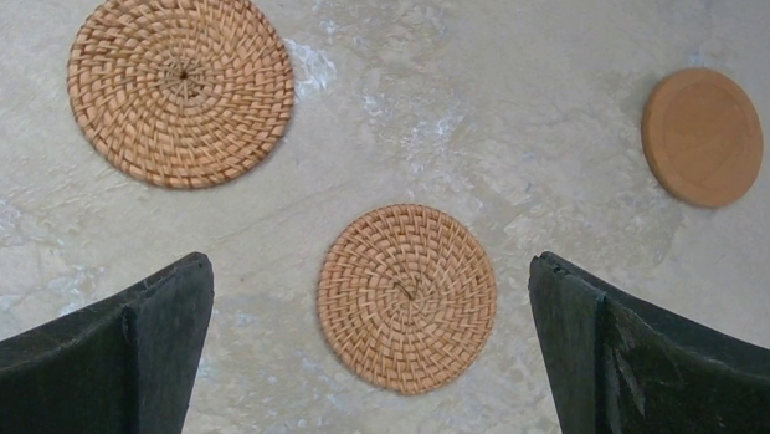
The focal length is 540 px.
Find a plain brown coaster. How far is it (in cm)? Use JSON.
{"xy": [702, 138], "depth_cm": 34.0}
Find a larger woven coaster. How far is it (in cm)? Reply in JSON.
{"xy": [180, 81], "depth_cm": 26.6}
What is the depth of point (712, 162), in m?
0.340
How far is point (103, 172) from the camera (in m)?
0.258
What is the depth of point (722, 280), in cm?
34.2
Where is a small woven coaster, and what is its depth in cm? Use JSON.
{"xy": [406, 296], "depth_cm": 28.5}
